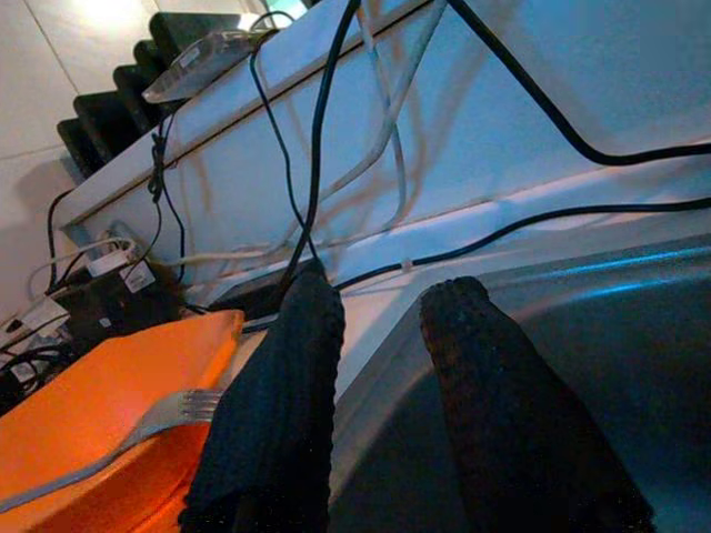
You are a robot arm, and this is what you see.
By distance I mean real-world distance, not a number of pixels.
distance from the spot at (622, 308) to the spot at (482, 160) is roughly 6 inches
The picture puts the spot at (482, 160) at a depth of 14 inches.
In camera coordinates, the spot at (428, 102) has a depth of 14 inches.
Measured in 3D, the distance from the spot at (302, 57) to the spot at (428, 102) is 4 inches.
